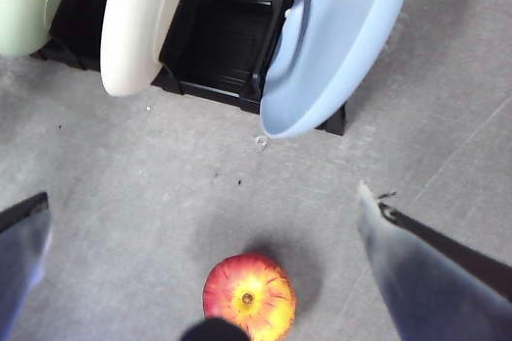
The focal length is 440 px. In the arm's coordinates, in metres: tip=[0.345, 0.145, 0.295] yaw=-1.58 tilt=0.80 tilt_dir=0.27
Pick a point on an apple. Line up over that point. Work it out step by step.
Apple: at (249, 299)
Going straight down, the gripper lands at: (290, 269)
Gap right in the image: about -0.027 m
Gap up in the image: about -0.024 m
Image right, in the arm's axes = (cos(yaw), sin(yaw)) = (cos(-1.58), sin(-1.58)) = (-0.009, -1.000)
Image up, in the arm's axes = (-sin(yaw), cos(yaw)) = (1.000, -0.009)
Move = gap right * image right + gap up * image up = -0.027 * (-0.009, -1.000) + (-0.024) * (1.000, -0.009) = (-0.024, 0.027) m
New position = tip + move = (0.345, 0.145) + (-0.024, 0.027) = (0.321, 0.172) m
Distance to move = sqrt((-0.024)^2 + 0.027^2) = 0.036 m
Lined up before moving (within 0.02 m)? 0.036 >= 0.02, so no
